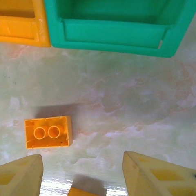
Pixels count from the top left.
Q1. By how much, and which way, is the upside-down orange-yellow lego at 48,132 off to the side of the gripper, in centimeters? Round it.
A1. It's 3 centimeters left.

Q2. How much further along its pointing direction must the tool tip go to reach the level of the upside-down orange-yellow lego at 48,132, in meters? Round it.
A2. Estimated 0.07 meters.

